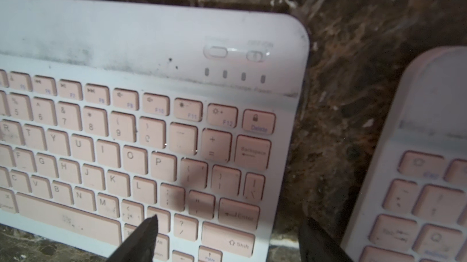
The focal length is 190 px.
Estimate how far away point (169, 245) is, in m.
0.115
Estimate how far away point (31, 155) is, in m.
0.119
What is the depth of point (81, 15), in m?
0.091
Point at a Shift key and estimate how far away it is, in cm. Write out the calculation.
Location: (222, 238)
Edge pixels: (202, 233), (253, 246)
Size in pixels = sqrt((253 - 202)^2 + (246 - 233)^2) = 53 px
Physical size: about 2.8 cm
Distance = focal length * physical size / size in pixels = 190 * 2.8 / 53 = 10.0 cm
